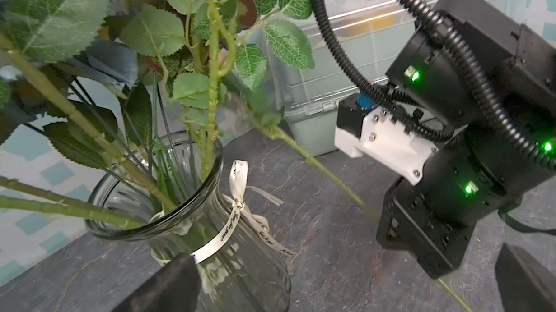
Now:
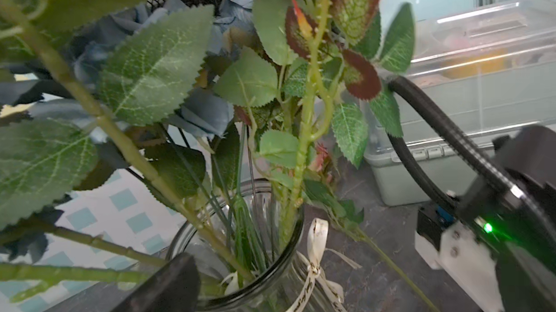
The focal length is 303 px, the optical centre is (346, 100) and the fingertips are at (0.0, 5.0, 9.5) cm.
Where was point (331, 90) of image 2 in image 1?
[230, 29]
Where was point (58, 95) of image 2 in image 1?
out of view
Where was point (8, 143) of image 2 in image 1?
out of view
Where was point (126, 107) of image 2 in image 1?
[35, 46]
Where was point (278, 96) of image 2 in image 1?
[186, 43]
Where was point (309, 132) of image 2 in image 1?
[217, 68]
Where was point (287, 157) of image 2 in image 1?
[200, 98]
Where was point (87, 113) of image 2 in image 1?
out of view
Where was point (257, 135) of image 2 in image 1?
[169, 81]
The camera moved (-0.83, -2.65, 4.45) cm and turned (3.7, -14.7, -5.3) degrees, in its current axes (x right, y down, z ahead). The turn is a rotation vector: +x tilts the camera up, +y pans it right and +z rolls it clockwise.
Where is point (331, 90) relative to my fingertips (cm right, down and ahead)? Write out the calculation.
In image 1: (230, 29)
Lens distortion: small, but non-square pixels can throw off triangulation
Depth by eye ≈ 14.6 cm
Right of the camera = (x - centre x) · depth / focal length = (331 - 346) · 14.6 / 303 = -0.7 cm
Down from the camera = (y - centre y) · depth / focal length = (90 - 100) · 14.6 / 303 = -0.5 cm
From the fingertips = (right, down, depth) - fingertips = (-0.7, -0.5, 14.6) - (0.0, 5.0, 9.5) = (-0.7, -5.5, 5.1) cm
If I closed now, would that point be between the fingertips? no
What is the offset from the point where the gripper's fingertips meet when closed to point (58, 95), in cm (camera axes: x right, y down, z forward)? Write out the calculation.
In image 1: out of view, so can't triangulate
Depth by eye ≈ 13.3 cm
Right of the camera = (x - centre x) · depth / focal length = (58 - 346) · 13.3 / 303 = -12.6 cm
Down from the camera = (y - centre y) · depth / focal length = (95 - 100) · 13.3 / 303 = -0.2 cm
From the fingertips = (right, down, depth) - fingertips = (-12.6, -0.2, 13.3) - (0.0, 5.0, 9.5) = (-12.6, -5.2, 3.8) cm
If I closed now, would that point be between the fingertips? no
